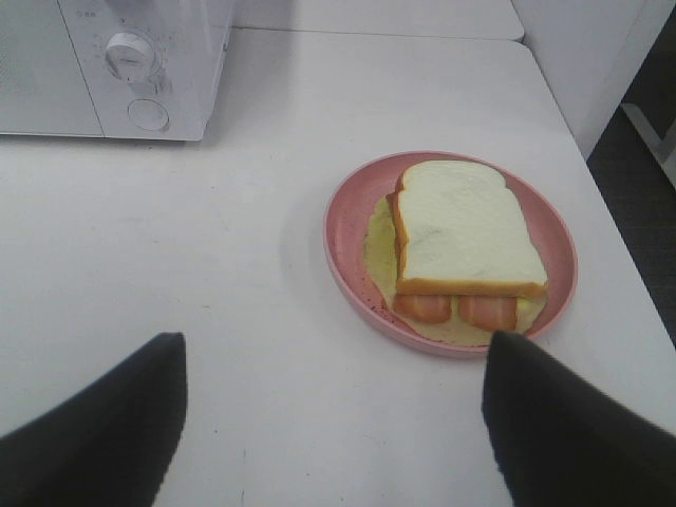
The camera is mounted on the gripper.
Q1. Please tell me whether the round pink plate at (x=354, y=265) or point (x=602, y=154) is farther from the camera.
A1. Point (x=602, y=154).

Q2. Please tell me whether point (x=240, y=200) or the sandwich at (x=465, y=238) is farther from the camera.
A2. Point (x=240, y=200).

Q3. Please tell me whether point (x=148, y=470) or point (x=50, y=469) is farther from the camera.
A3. Point (x=148, y=470).

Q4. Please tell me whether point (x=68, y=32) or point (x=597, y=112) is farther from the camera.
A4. Point (x=597, y=112).

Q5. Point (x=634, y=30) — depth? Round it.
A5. About 50 centimetres.

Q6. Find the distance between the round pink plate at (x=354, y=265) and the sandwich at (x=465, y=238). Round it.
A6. About 9 centimetres.

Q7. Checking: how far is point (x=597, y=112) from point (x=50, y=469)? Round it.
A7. About 61 centimetres.

